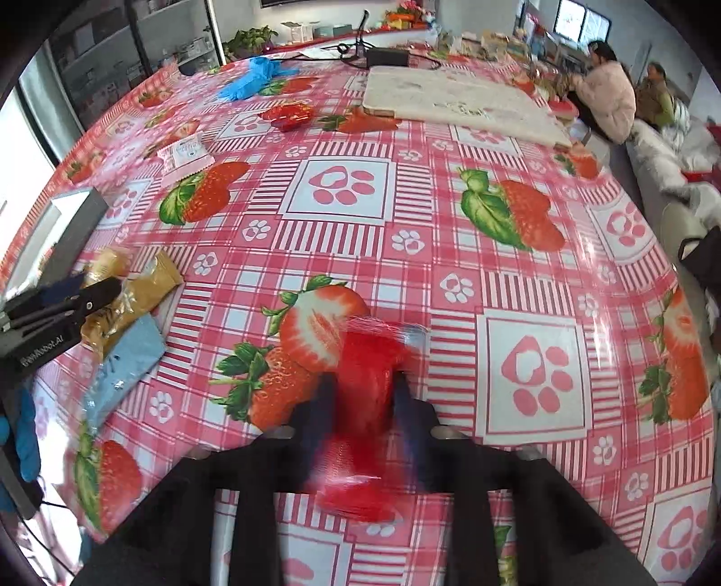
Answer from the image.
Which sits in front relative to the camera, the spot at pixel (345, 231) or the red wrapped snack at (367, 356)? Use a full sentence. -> Of the red wrapped snack at (367, 356) and the spot at pixel (345, 231), the one nearer the lens is the red wrapped snack at (367, 356).
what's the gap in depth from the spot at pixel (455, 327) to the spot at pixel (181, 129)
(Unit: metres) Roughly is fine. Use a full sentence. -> The range offset of the spot at pixel (181, 129) beyond the spot at pixel (455, 327) is 0.12 meters.
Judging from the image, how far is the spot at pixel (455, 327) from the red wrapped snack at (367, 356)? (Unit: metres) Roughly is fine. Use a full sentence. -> The actual distance between the spot at pixel (455, 327) and the red wrapped snack at (367, 356) is close to 0.05 meters.
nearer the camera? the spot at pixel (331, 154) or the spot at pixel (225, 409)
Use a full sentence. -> Depth-wise, of the spot at pixel (331, 154) and the spot at pixel (225, 409), the nearer is the spot at pixel (225, 409).
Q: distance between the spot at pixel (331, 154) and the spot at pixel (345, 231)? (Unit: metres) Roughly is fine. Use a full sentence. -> The distance of the spot at pixel (331, 154) from the spot at pixel (345, 231) is about 0.09 meters.
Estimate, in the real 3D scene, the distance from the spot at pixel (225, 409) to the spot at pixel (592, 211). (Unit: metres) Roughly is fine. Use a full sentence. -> The spot at pixel (225, 409) and the spot at pixel (592, 211) sit about 0.32 meters from each other.
